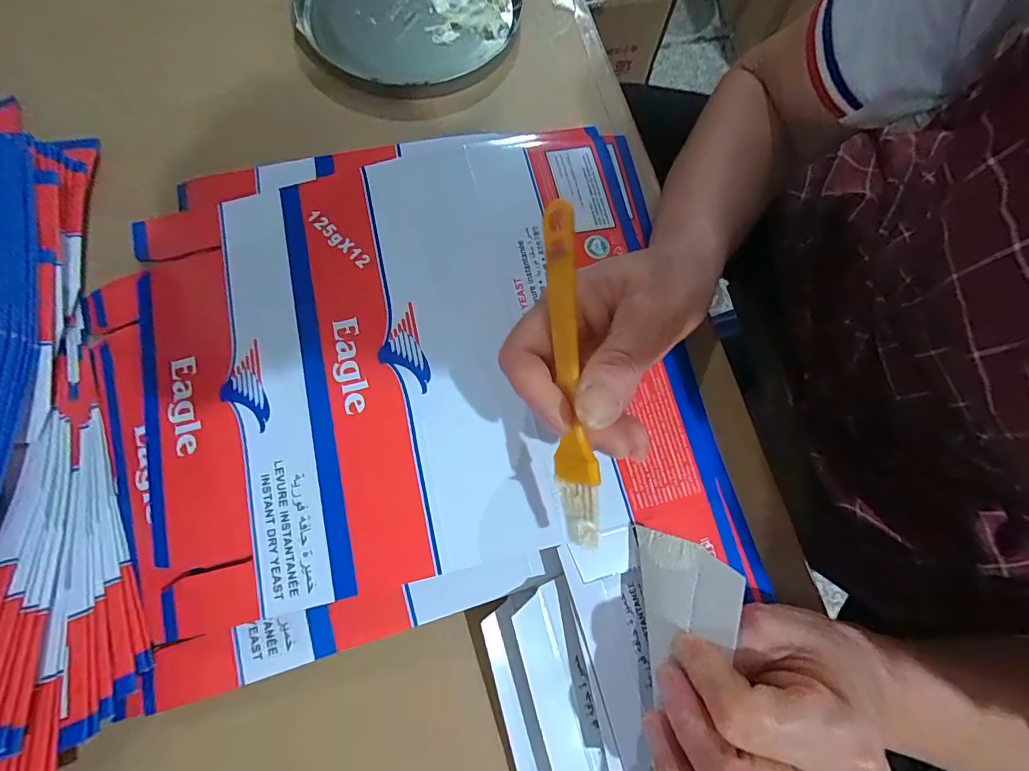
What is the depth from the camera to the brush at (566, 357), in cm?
18.3
